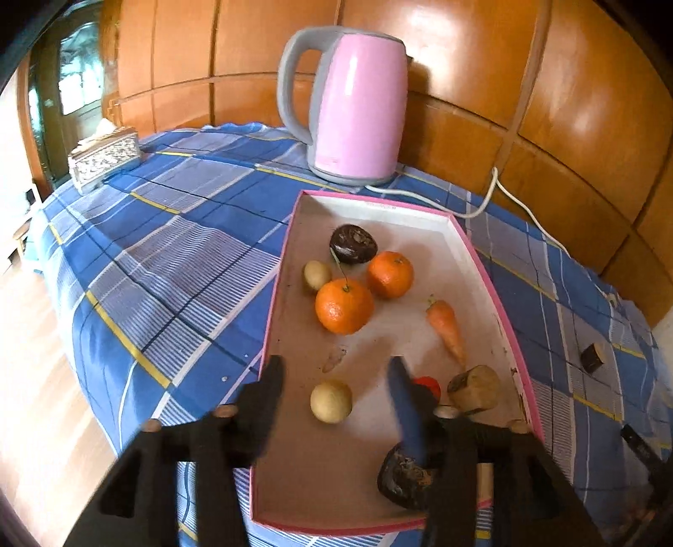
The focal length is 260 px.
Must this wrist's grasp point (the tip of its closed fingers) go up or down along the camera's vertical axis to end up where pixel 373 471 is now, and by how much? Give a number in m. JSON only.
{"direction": "down", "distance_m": 0.070}

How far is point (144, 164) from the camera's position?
0.397m

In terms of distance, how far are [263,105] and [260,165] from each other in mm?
295

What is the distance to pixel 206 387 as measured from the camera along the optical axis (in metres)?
0.145

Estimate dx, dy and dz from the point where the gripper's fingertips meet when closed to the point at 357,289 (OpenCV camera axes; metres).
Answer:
(0.016, -0.037, 0.043)

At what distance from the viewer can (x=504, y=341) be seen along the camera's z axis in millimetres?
178

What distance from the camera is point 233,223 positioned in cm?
26.7

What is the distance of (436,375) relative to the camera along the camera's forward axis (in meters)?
0.173

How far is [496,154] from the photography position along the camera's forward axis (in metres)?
0.373

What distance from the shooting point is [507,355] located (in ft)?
0.558

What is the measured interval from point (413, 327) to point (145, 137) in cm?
90.7

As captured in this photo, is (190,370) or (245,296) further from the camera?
(245,296)

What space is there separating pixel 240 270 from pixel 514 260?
1.169ft

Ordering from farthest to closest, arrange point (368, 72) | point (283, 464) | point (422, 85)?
point (422, 85)
point (368, 72)
point (283, 464)

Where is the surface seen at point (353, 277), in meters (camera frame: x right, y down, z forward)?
(0.017, -0.014, 0.227)

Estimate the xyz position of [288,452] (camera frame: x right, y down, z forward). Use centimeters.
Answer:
(-2.6, 9.2, 12.8)

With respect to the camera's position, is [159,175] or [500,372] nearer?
[500,372]

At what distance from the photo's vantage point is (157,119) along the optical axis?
2.062 ft

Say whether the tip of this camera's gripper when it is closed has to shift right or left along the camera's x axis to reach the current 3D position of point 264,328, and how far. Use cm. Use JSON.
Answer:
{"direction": "left", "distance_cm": 5.1}

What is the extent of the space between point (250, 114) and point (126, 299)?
1.953 feet

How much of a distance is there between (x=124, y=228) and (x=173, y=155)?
0.936ft

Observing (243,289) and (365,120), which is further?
(365,120)

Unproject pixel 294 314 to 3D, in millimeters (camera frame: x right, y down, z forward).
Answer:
(-30, 16, 194)

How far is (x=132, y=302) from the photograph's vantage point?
17.7 centimetres

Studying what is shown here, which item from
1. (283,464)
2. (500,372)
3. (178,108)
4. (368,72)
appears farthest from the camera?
(178,108)

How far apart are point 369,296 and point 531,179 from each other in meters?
0.464

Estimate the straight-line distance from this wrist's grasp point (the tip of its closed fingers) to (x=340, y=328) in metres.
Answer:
0.044
